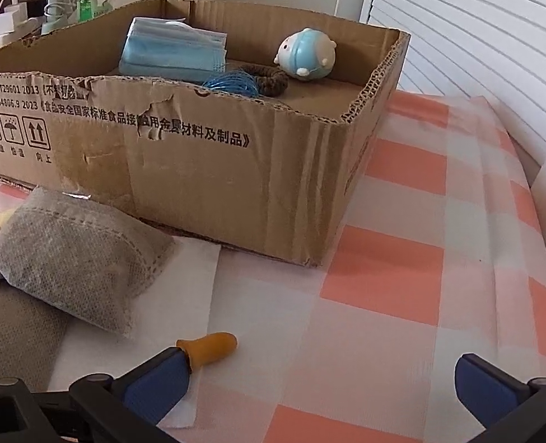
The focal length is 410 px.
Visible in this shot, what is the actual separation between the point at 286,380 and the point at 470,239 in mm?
140

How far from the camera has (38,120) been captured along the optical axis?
193mm

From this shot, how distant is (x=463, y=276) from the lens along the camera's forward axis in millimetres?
197

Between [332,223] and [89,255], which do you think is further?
[332,223]

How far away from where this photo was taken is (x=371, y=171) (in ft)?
0.876

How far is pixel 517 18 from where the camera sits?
358mm

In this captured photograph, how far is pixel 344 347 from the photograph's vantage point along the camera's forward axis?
0.163 metres

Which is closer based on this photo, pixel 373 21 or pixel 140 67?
pixel 140 67

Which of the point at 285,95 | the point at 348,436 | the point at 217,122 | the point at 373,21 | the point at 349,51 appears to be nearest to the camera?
the point at 348,436

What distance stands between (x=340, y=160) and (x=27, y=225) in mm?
139

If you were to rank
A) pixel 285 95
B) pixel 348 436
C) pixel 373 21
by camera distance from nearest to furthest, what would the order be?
pixel 348 436 → pixel 285 95 → pixel 373 21

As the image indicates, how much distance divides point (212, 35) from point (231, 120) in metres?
0.207

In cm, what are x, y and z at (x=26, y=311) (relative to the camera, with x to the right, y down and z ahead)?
(-10.1, 3.3, 14.6)

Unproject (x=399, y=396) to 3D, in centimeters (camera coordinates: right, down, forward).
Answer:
(4.8, 6.7, 14.5)

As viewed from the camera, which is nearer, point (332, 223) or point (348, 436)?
point (348, 436)

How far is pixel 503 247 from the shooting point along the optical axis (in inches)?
8.62

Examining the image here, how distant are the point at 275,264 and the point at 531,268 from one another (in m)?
0.148

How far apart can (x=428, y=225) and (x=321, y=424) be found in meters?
0.137

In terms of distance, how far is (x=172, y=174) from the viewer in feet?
0.601

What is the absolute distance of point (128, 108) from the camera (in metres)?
0.170

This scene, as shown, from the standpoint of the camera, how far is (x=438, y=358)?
159 millimetres

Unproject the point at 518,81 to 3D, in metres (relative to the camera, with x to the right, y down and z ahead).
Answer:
(0.253, -0.155, 0.369)

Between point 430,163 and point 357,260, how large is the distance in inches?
4.96
